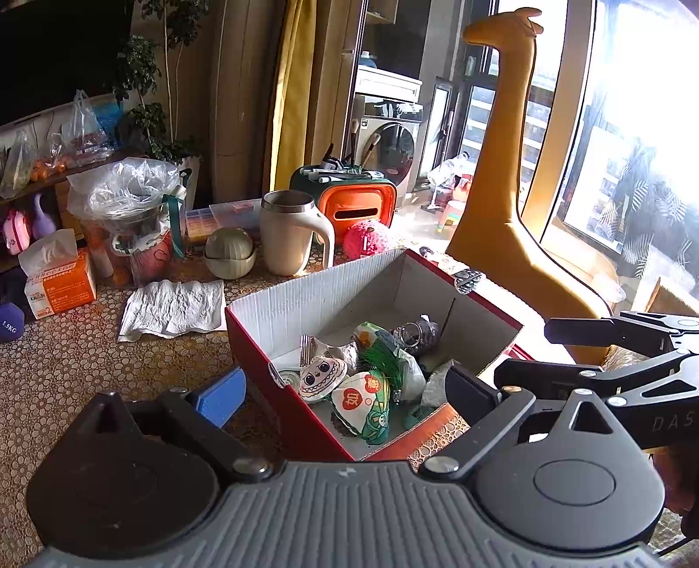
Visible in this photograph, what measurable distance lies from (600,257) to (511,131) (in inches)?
69.44

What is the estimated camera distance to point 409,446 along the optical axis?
10.80 inches

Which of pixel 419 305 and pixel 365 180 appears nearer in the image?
pixel 419 305

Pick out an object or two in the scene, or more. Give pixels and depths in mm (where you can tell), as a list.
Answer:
- patterned table (88, 350): 357 mm
- box (261, 345)

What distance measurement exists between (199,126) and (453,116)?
80.44 inches

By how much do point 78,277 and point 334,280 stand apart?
41.4cm

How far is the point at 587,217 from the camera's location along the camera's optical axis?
199.6 cm

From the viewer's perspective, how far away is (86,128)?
107.3cm

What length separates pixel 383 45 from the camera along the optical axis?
5.322ft

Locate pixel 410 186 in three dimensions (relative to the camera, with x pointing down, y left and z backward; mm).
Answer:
(-826, -513, -2466)

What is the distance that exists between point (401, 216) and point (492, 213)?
4.684ft

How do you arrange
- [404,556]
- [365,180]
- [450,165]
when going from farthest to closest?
[450,165] → [365,180] → [404,556]

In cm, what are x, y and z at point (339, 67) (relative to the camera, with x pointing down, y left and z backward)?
(-113.7, 3.2, -138.5)

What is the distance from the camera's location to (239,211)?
651 mm

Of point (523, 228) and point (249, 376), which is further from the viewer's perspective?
point (523, 228)

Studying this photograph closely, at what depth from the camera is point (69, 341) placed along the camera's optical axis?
1.173 feet

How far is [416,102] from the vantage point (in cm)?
198.4

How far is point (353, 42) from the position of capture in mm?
1270
